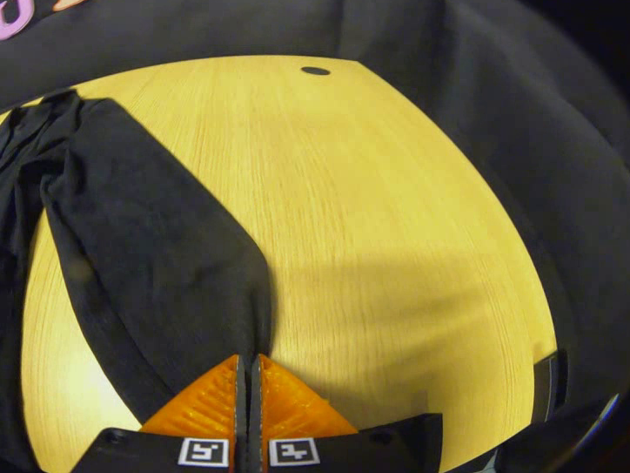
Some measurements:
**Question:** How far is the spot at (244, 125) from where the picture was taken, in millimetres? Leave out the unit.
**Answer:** 312

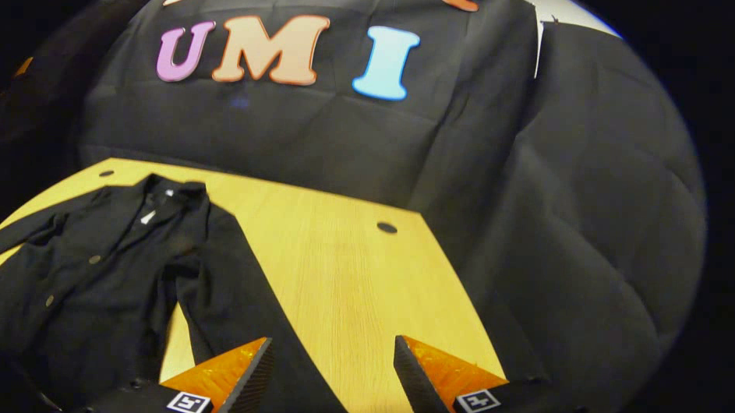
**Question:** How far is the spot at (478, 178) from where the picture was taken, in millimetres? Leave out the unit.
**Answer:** 826

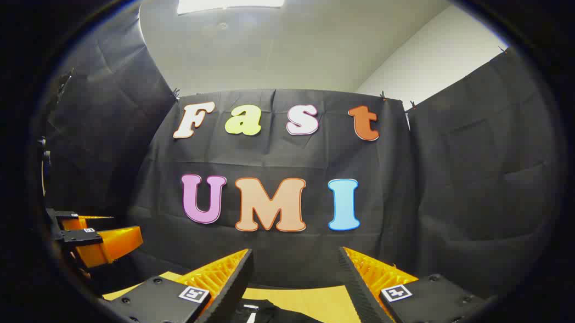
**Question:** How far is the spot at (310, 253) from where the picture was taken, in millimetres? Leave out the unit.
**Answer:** 773

